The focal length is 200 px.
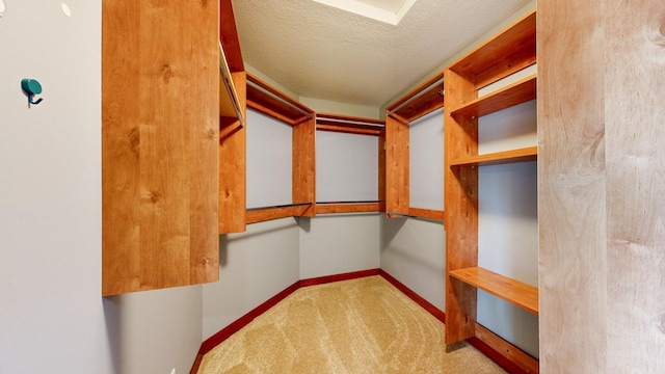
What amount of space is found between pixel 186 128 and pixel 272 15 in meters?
1.27

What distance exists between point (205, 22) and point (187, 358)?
1798mm

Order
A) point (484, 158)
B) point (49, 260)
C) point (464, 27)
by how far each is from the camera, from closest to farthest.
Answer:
1. point (49, 260)
2. point (484, 158)
3. point (464, 27)

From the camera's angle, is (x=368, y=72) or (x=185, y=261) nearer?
(x=185, y=261)

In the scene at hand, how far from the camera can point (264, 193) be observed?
2037mm

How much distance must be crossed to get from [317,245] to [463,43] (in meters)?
2.53

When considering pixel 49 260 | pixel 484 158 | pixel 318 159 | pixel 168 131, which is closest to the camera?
pixel 49 260

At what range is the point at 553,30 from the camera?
57 cm

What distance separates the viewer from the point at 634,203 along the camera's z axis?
1.41 ft

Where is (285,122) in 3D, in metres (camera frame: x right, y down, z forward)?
(-0.53, -0.72, 2.28)

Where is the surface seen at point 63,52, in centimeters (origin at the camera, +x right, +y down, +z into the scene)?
(-64, -32, 49)

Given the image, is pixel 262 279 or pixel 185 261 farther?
pixel 262 279

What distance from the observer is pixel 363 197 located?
2.86 meters

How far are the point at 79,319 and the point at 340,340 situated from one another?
164 cm

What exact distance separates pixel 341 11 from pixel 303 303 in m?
2.60

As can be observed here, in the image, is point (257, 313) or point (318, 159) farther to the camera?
point (318, 159)

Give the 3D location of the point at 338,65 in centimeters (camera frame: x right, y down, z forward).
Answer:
(5, -116, 196)

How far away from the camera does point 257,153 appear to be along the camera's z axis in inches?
77.4

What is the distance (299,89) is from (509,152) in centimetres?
214

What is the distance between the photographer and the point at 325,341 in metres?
1.68

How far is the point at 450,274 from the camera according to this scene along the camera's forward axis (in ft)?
4.96

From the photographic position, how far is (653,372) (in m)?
0.40

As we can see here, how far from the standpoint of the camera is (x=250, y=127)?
188cm
